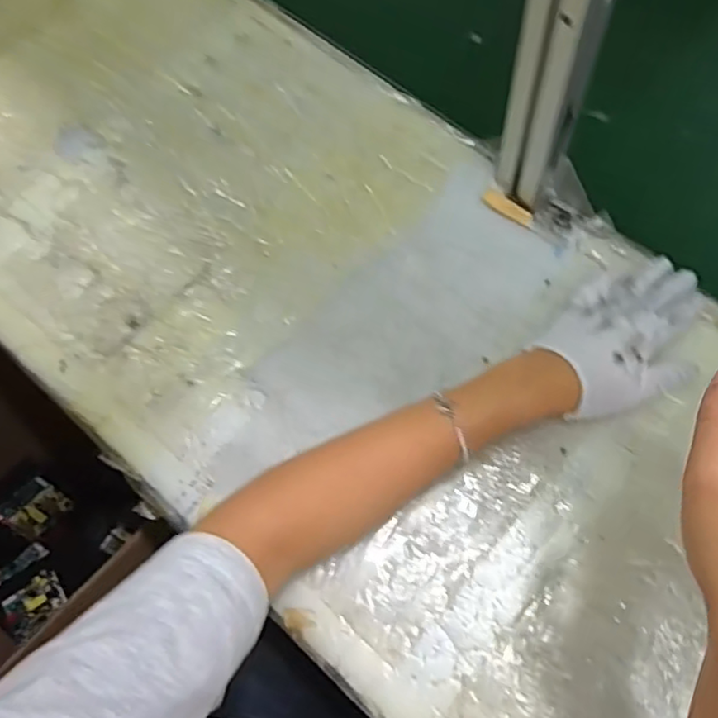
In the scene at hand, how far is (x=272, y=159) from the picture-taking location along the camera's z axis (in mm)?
605

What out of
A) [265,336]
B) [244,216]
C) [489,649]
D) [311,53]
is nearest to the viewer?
[489,649]

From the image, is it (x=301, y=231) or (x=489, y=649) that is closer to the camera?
(x=489, y=649)

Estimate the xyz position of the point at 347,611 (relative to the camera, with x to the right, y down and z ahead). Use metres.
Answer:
(-0.007, 0.181, 0.431)

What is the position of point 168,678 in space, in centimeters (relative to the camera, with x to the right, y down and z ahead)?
(-9.2, 15.5, 29.5)

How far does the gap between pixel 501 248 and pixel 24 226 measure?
428 mm

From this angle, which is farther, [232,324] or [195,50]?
[195,50]

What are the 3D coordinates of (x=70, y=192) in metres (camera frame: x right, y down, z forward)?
(-0.263, -0.151, 0.619)

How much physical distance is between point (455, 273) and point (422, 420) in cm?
16.1

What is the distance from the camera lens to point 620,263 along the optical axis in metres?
0.52

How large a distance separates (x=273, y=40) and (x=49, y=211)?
0.28m

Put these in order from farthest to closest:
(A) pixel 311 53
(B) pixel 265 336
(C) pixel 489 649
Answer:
(A) pixel 311 53, (B) pixel 265 336, (C) pixel 489 649

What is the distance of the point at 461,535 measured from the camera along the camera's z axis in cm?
44.8

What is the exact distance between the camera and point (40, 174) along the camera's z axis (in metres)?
0.63

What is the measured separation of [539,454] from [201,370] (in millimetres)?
280

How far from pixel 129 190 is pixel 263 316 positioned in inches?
7.61

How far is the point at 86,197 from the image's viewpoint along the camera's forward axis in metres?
0.61

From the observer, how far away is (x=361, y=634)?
0.42 meters

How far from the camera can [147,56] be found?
686 millimetres

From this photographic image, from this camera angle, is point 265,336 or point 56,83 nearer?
point 265,336

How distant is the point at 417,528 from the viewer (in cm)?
45.2

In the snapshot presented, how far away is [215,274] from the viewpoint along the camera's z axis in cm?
56.4

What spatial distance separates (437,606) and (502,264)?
288mm
